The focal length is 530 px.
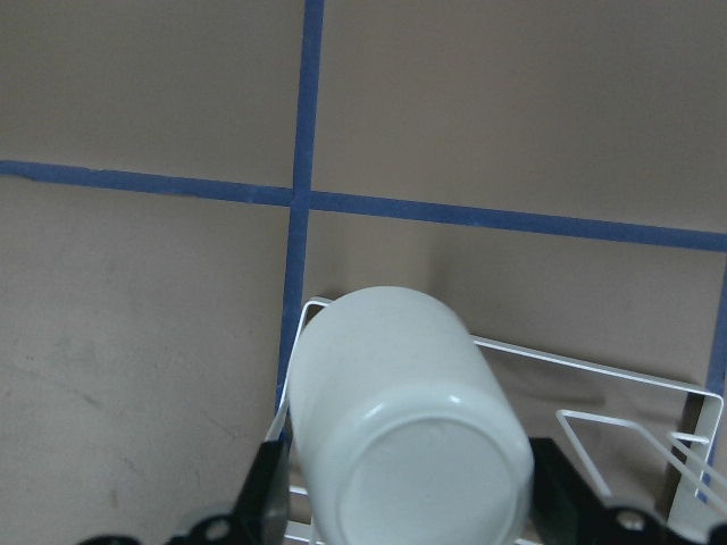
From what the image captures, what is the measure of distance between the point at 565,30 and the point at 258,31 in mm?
157

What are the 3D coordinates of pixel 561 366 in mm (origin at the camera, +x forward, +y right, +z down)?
(286, 106, 51)

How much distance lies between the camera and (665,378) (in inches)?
11.20

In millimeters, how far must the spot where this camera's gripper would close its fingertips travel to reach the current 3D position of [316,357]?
42

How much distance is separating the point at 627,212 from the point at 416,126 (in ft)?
0.39

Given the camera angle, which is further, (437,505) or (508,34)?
(508,34)

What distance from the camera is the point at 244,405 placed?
294 millimetres

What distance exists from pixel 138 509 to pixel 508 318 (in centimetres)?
23.6

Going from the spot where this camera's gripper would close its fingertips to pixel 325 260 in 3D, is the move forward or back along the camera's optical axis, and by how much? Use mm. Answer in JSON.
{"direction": "forward", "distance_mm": 124}

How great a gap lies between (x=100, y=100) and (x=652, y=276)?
0.31 m

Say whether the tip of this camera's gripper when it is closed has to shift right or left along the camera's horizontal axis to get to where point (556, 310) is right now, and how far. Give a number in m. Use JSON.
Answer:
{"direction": "right", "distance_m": 0.090}

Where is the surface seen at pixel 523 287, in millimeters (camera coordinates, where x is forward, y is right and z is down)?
(282, 84, 8)

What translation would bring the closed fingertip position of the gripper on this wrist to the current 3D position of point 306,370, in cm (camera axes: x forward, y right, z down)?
(0.2, -3.0, -2.8)

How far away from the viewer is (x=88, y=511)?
0.997 ft

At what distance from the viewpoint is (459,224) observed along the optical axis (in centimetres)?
28.0

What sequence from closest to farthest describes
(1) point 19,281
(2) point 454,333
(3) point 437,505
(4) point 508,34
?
(3) point 437,505 < (2) point 454,333 < (4) point 508,34 < (1) point 19,281

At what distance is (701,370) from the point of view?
0.28m

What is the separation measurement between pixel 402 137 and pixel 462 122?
3.2 centimetres

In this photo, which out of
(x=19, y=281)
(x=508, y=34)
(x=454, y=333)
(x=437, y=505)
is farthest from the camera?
(x=19, y=281)

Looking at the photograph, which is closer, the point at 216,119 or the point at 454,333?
the point at 454,333

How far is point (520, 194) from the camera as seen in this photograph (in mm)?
277

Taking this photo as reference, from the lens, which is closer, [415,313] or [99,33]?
[415,313]

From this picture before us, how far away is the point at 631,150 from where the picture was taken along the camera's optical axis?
0.27 meters

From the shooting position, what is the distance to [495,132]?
0.900 ft

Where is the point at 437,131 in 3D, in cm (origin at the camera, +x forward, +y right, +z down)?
(27.5, 3.7, -7.4)

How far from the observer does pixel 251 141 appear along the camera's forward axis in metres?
0.28

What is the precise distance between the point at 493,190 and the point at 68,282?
0.23 meters
